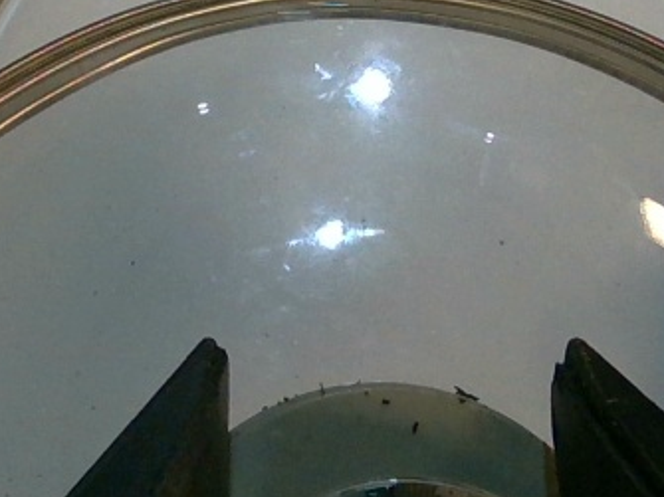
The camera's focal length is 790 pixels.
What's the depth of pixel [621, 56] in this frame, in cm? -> It's 16.3 cm away.
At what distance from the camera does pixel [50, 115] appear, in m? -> Roughly 0.155 m.
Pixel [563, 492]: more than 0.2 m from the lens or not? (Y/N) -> N
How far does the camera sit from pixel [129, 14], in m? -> Pixel [129, 14] sits about 0.148 m away.
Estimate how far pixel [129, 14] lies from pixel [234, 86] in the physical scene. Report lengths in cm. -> The distance is about 2.5 cm.
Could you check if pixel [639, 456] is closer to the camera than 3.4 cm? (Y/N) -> N
